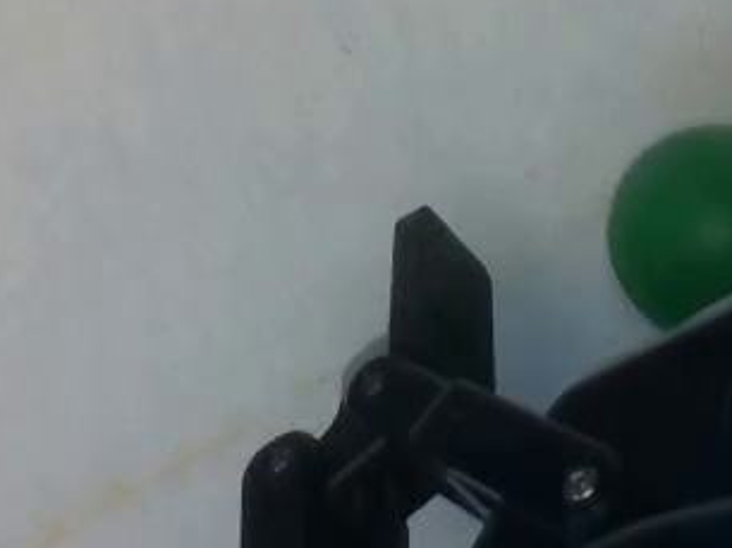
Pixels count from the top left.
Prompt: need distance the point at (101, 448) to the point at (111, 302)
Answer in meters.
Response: 0.039 meters

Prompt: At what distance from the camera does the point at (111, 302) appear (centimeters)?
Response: 34.0 centimeters

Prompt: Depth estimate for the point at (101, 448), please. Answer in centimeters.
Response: 35.6 centimeters

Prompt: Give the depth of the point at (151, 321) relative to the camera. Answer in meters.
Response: 0.339 meters

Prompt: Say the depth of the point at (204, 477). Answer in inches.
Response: 13.8 inches

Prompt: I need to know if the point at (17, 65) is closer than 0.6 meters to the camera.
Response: Yes

